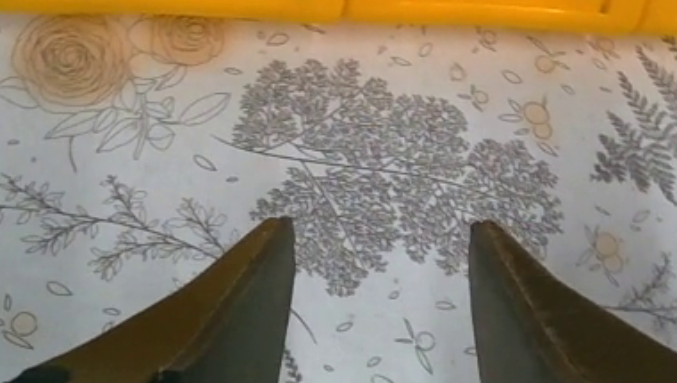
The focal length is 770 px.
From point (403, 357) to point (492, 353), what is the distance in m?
0.152

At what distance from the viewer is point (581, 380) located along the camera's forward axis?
0.075m

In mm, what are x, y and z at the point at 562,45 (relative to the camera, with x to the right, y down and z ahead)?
(97, -63, 321)

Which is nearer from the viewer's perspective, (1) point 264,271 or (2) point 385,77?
(1) point 264,271

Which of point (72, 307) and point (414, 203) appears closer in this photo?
point (72, 307)

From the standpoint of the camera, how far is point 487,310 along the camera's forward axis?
0.417ft

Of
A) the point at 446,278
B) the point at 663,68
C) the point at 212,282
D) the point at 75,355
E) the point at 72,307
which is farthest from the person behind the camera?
the point at 663,68

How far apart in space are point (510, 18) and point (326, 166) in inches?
3.48

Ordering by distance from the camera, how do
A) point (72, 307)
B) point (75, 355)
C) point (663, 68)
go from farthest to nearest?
point (663, 68)
point (72, 307)
point (75, 355)

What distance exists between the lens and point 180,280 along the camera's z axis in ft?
0.855

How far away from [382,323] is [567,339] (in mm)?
185

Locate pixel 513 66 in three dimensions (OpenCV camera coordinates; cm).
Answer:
(7.3, -5.2, 31.2)

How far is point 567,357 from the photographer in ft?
0.273

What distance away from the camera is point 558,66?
0.318 meters

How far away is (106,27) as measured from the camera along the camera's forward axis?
0.913 feet

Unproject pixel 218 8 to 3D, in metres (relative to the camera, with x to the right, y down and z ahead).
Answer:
(-0.040, -0.062, 0.258)

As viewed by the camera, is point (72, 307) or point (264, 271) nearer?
point (264, 271)

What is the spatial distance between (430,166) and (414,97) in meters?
0.029

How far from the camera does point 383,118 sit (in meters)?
0.293

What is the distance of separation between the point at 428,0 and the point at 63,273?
15.4cm

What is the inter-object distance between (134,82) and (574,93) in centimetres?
17.6

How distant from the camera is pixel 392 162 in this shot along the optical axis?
11.36 inches

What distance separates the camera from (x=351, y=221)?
0.915 ft
